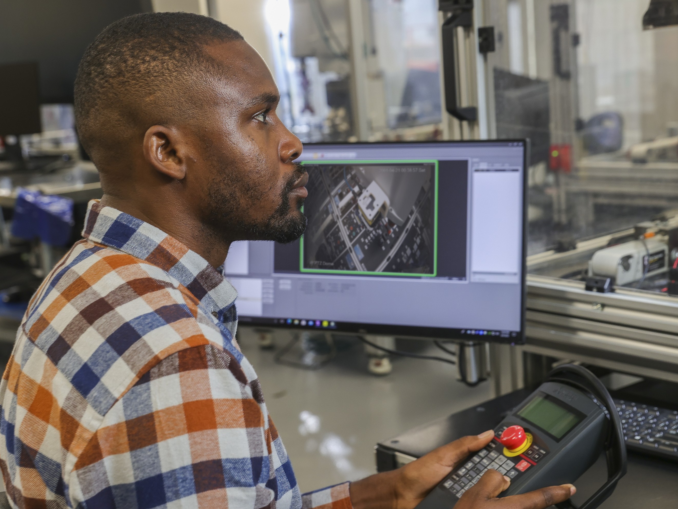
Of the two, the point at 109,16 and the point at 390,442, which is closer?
the point at 390,442

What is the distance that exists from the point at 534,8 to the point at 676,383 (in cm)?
131

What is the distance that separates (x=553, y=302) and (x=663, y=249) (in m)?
0.24

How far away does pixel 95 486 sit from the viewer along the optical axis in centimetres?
70

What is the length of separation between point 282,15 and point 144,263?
298 centimetres

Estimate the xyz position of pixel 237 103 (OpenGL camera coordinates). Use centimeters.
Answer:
(-11, 16, -86)

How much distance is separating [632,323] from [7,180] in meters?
3.31

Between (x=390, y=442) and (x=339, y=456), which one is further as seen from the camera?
(x=339, y=456)

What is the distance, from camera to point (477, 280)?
1381 millimetres

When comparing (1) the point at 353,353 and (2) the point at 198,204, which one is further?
(1) the point at 353,353

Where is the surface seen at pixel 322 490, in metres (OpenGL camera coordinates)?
(-0.02, -0.34, -1.17)

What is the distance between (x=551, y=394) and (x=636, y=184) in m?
1.25

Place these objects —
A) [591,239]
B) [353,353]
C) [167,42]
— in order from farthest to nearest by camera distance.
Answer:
1. [353,353]
2. [591,239]
3. [167,42]

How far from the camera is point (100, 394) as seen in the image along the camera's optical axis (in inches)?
28.4

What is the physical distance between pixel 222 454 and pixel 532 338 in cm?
88

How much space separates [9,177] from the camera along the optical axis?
155 inches

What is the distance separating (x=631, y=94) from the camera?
3224 mm

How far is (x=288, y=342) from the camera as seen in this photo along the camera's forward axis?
154 inches

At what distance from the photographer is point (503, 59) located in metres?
1.63

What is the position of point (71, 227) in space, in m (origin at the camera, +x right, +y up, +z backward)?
(-1.04, 0.11, -3.30)

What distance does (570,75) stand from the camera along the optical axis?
2562mm

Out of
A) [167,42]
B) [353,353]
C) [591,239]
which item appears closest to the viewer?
[167,42]

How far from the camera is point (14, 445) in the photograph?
81cm
